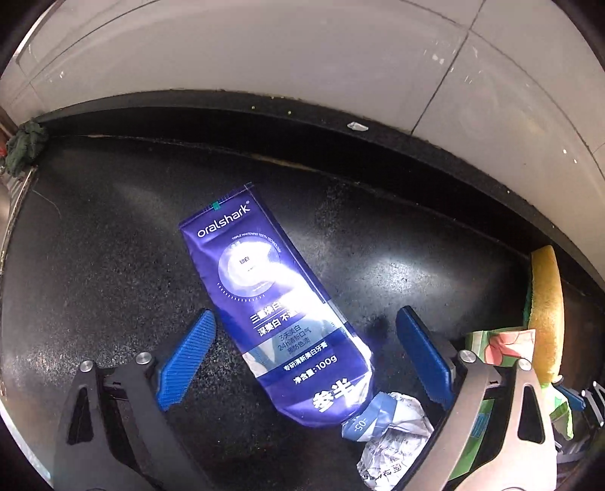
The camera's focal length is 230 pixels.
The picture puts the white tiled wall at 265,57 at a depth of 9.0cm.
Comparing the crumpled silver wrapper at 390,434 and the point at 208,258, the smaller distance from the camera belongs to the crumpled silver wrapper at 390,434.
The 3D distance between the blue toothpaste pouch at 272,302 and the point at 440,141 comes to 13.0cm.
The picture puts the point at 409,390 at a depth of 11.0cm.
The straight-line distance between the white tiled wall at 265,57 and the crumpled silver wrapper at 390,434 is 18.9cm.
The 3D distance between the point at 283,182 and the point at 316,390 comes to 12.1cm.
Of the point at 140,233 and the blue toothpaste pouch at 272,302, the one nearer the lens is the blue toothpaste pouch at 272,302.
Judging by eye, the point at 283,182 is 14.5cm from the camera.
